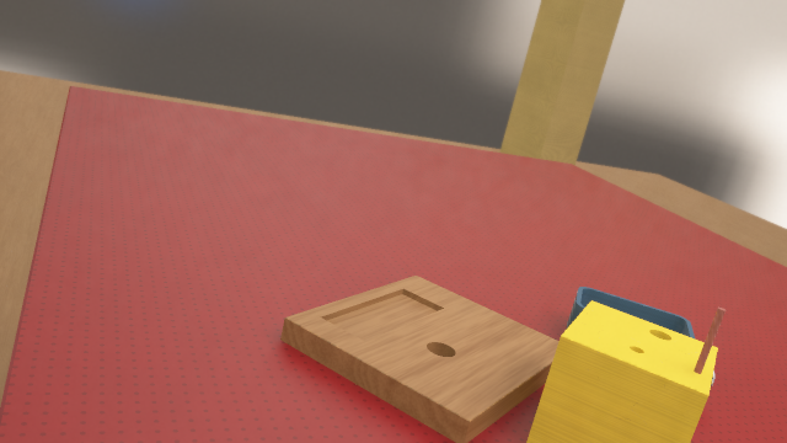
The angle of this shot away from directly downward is 74°.
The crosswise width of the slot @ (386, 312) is 40 mm.
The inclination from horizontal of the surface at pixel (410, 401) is 90°.
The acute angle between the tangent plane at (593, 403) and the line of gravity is 0°.
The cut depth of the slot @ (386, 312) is 5 mm.
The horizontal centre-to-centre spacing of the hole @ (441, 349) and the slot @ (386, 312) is 58 mm.
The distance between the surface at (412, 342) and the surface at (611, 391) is 142 mm.
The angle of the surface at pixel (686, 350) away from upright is 90°.
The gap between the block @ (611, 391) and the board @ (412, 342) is 14 mm.
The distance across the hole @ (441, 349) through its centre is 21 mm.
